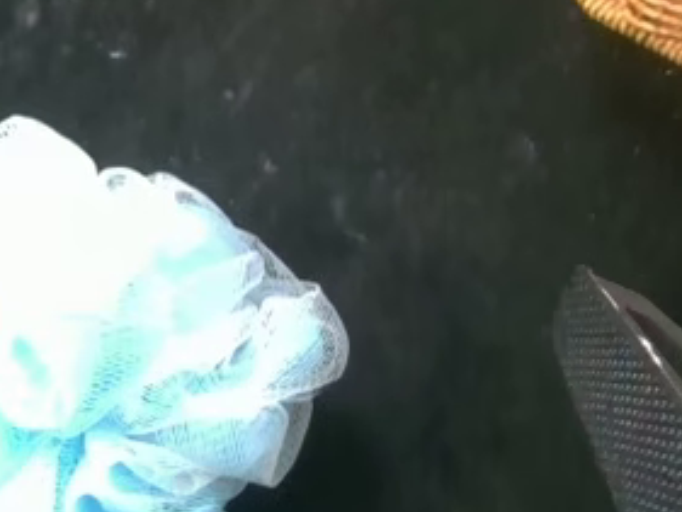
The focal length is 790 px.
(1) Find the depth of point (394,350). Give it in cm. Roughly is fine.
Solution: 26 centimeters.
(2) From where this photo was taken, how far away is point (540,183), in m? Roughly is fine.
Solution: 0.27 meters.
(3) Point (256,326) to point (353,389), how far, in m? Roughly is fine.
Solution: 0.07 meters.
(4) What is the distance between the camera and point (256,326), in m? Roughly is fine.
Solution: 0.20 meters.
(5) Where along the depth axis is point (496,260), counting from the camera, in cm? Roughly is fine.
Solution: 26 centimeters.
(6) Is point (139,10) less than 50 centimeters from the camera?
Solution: Yes.
